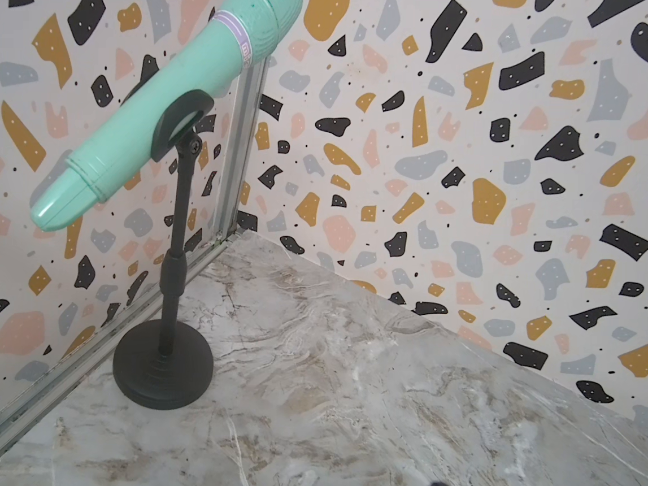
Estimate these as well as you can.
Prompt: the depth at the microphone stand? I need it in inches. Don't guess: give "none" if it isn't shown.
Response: Around 14.9 inches.

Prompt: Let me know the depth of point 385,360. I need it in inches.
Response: Around 20.8 inches.

